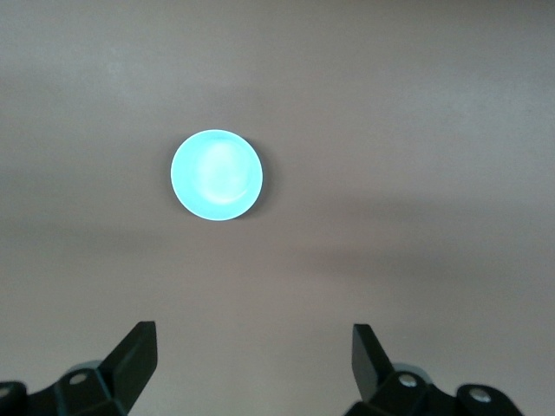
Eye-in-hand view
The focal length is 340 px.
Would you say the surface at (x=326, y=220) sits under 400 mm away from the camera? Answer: No.
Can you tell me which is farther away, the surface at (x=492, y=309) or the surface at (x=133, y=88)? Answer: The surface at (x=492, y=309).
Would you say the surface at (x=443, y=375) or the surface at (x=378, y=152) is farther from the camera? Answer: The surface at (x=443, y=375).
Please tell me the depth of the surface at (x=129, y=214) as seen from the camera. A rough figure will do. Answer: 494 mm.
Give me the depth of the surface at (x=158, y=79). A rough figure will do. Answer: 453 mm.
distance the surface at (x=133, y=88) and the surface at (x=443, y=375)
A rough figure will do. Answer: 656 mm.
